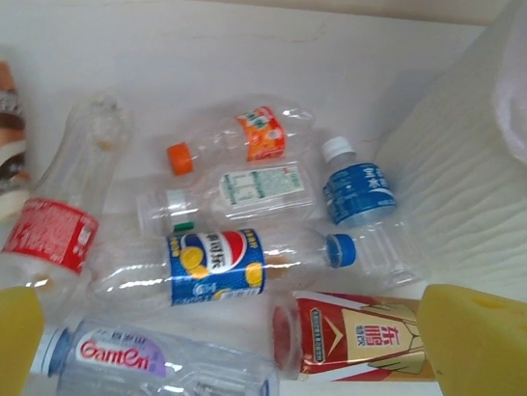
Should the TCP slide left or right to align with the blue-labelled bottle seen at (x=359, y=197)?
Right
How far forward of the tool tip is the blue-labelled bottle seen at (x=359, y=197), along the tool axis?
~9.5 inches
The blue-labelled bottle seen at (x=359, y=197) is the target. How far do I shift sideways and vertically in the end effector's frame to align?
Right: 4.9 inches, down: 4.4 inches
